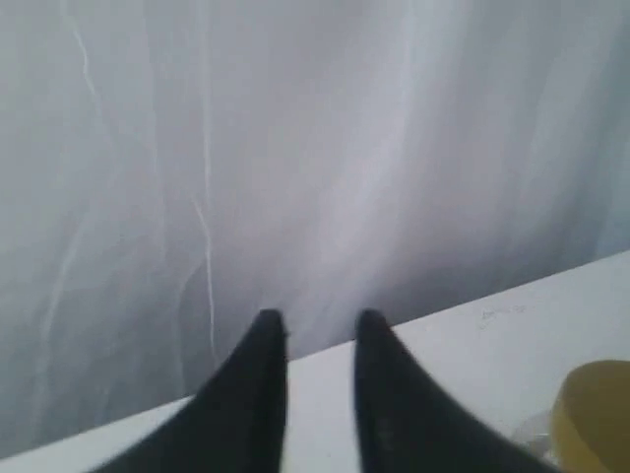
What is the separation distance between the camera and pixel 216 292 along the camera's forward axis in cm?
45.8

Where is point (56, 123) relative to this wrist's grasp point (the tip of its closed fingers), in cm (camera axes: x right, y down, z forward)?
(-18.3, -9.6, 22.7)

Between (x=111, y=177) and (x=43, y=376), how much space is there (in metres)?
0.159

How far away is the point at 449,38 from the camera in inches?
19.76

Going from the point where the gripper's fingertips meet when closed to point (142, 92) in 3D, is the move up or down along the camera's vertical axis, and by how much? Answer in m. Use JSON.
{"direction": "up", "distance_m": 0.125}

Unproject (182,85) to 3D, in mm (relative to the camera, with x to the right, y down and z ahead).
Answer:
(-103, -102, 384)

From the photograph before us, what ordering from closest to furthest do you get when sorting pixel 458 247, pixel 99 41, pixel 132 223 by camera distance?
pixel 99 41 < pixel 132 223 < pixel 458 247

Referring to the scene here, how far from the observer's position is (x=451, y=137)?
0.555m

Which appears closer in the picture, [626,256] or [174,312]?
[174,312]

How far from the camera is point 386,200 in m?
0.543

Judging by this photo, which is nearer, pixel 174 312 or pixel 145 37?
pixel 145 37

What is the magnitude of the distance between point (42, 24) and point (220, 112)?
13.8 centimetres

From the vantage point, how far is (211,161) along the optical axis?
42.0 centimetres

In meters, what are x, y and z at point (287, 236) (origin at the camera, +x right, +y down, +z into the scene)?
(-0.025, 0.023, 0.484)

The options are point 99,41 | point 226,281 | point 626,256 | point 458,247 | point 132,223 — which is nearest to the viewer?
point 99,41

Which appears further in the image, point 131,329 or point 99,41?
point 131,329

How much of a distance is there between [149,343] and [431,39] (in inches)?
15.57

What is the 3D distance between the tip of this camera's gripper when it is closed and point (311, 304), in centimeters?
41.9

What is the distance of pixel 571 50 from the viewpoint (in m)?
0.609

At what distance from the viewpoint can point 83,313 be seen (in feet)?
1.279

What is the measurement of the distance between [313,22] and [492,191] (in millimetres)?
343

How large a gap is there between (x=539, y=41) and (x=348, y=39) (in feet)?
0.890

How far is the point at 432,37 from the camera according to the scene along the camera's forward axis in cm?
49.0

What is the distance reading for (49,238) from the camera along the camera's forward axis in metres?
0.366

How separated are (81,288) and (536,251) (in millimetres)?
632

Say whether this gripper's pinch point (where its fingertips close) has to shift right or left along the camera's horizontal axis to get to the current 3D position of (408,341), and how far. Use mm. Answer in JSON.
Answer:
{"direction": "right", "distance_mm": 91}

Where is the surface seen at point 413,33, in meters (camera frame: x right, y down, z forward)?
(0.098, -0.177, 0.475)
